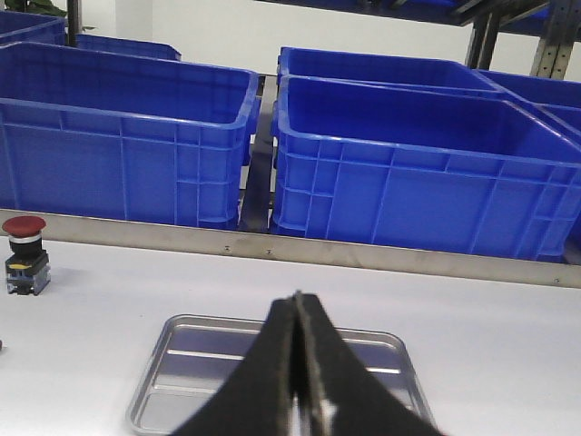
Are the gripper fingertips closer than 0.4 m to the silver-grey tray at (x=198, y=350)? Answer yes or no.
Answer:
yes
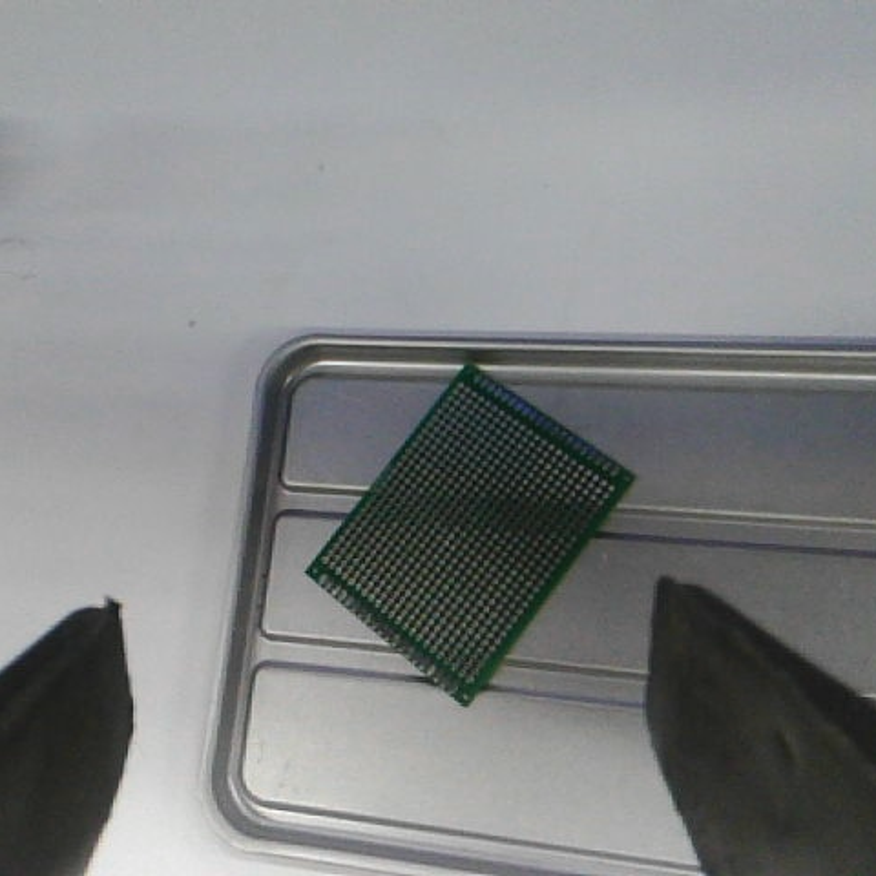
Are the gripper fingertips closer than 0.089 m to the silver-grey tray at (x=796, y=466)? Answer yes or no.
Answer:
no
